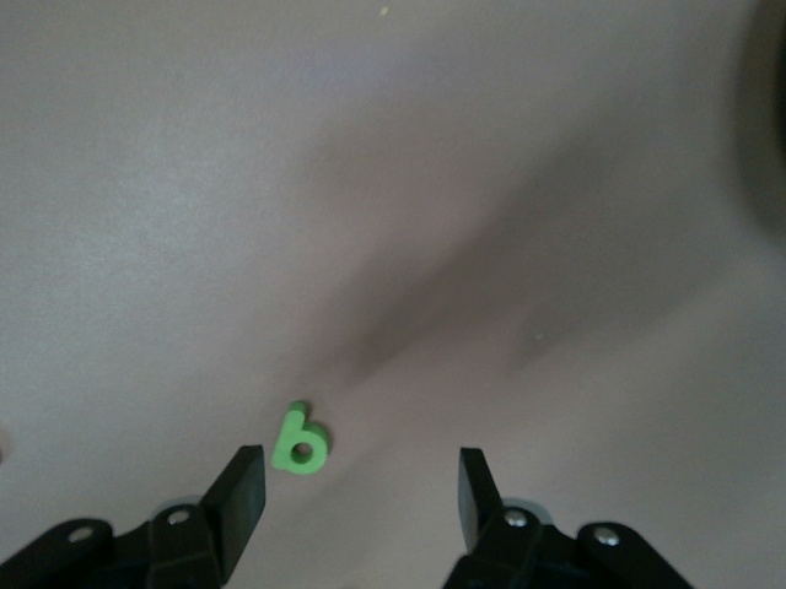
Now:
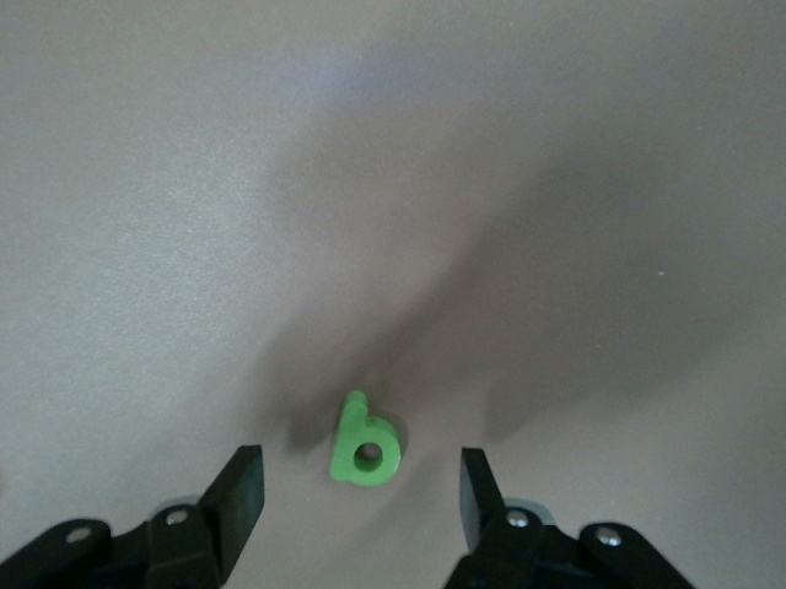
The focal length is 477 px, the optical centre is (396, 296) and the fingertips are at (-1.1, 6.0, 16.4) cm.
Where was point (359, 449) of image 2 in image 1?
[296, 446]
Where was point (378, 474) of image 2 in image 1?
[309, 466]
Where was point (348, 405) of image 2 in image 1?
[289, 413]
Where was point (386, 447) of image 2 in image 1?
[316, 446]
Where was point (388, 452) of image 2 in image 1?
[318, 450]
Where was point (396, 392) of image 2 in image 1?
[329, 403]
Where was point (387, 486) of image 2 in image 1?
[315, 476]
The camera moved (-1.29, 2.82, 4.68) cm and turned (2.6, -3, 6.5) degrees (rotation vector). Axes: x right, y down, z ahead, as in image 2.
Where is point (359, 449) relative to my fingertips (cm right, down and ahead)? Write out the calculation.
In image 1: (296, 446)
Lens distortion: small
Without the rotation = (296, 446) rotated by (-2.6, 3, -6.5) degrees = (339, 478)
Disparity in y = 478 − 449 = 29 px
Pixels from centre = 478 − 296 = 182 px
Depth = (focal length × move down − pixels from centre × move ahead) ÷ disparity = (477 × 2.82 − 182 × 4.68) ÷ 29 = (1345.14 − 851.76) ÷ 29 = 493.38 ÷ 29 = 17.0 cm
Right of the camera = (x − centre x) × depth ÷ focal length = (359 − 396) × 17.0 ÷ 477 = -1.3 cm
Down from the camera = (y − centre y) × depth ÷ focal length = (449 − 296) × 17.0 ÷ 477 = 5.5 cm
From the fingertips = (right, down, depth) − fingertips = (-1.3, 5.5, 17.0) − (-1.1, 6.0, 16.4) = (-0.2, -0.5, 0.6) cm
Between the fingers? maybe
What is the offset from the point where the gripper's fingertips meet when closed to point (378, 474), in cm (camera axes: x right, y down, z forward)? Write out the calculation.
In image 1: (309, 466)
Lens distortion: small
Without the rotation = (309, 466) rotated by (-2.6, 3, -6.5) degrees = (354, 497)
Disparity in x = 354 − 378 = -24 px
Pixels from centre = 354 − 396 = -42 px
Depth = (focal length × move right − pixels from centre × move ahead) ÷ disparity = (477 × (-1.29) − (-42) × 4.68) ÷ (-24) = (-615.33 − (-196.56)) ÷ (-24) = -418.77 ÷ (-24) = 17.4 cm
Right of the camera = (x − centre x) × depth ÷ focal length = (378 − 396) × 17.4 ÷ 477 = -0.7 cm
Down from the camera = (y − centre y) × depth ÷ focal length = (474 − 296) × 17.4 ÷ 477 = 6.5 cm
From the fingertips = (right, down, depth) − fingertips = (-0.7, 6.5, 17.4) − (-1.1, 6.0, 16.4) = (0.4, 0.5, 1.0) cm
Between the fingers? maybe
